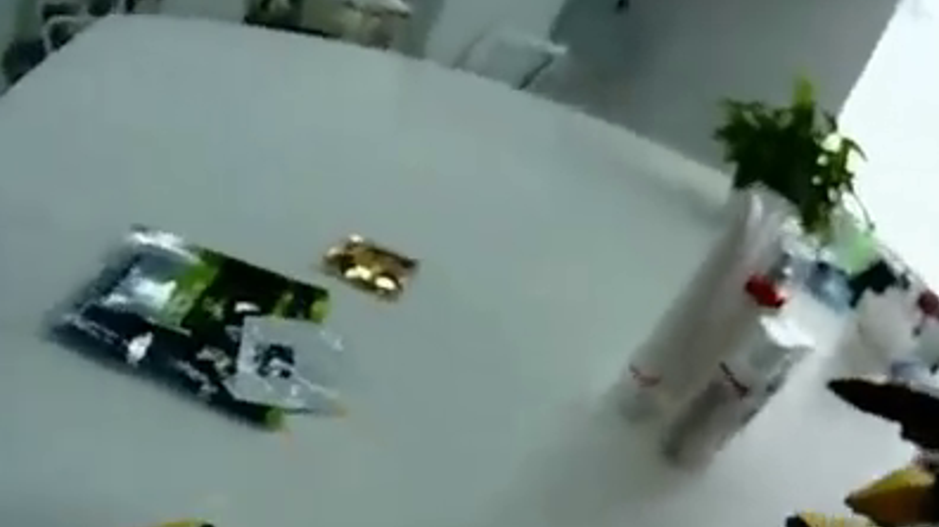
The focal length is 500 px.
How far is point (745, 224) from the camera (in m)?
0.27
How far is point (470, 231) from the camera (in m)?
0.48
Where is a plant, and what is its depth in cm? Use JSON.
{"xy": [786, 150], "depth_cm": 88.7}
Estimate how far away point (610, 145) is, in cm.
111.5
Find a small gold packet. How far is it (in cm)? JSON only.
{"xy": [359, 262], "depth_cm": 37.0}
